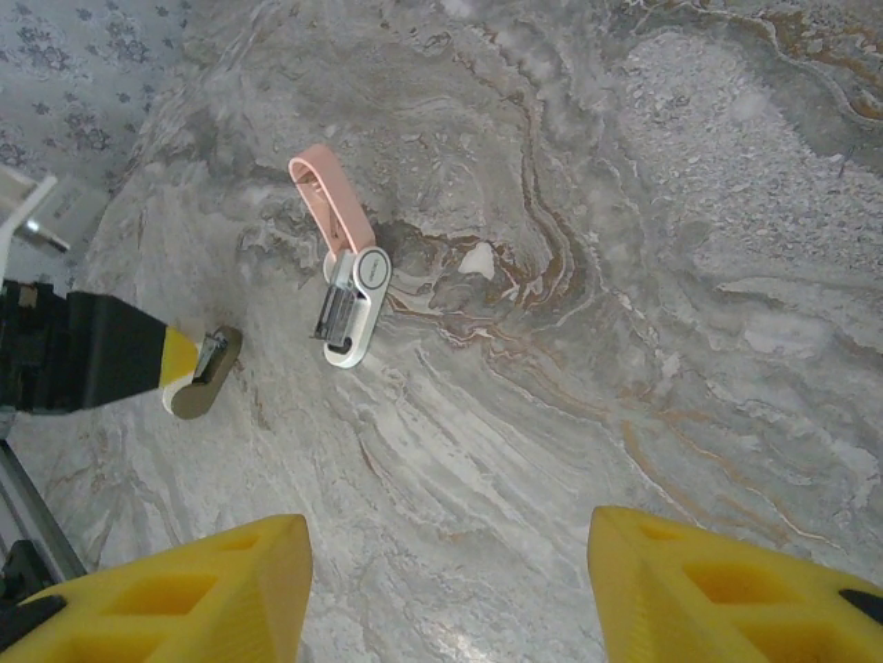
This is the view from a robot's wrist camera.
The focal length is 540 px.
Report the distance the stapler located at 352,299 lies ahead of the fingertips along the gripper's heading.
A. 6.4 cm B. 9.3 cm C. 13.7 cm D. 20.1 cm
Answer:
D
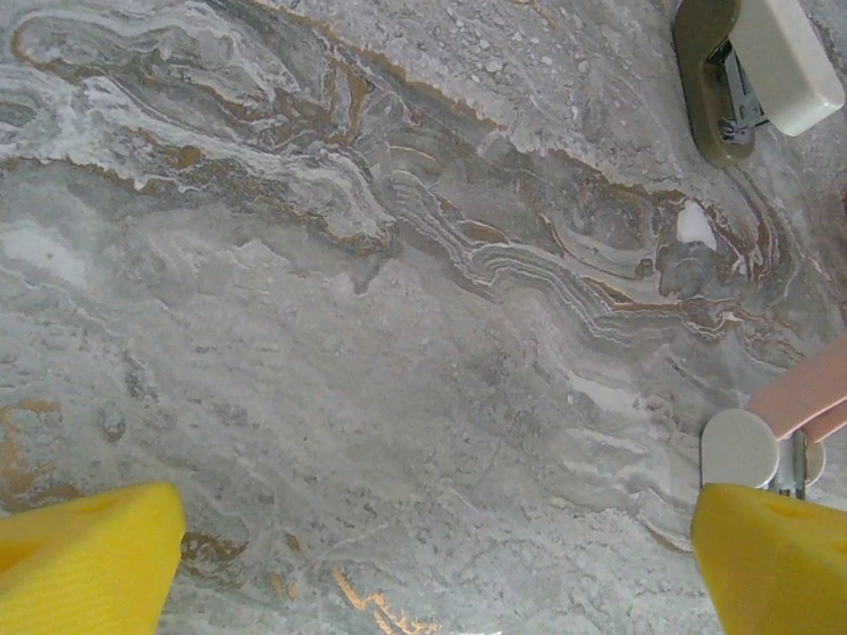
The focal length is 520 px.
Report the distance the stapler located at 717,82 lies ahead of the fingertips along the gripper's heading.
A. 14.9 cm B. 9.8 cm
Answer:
A
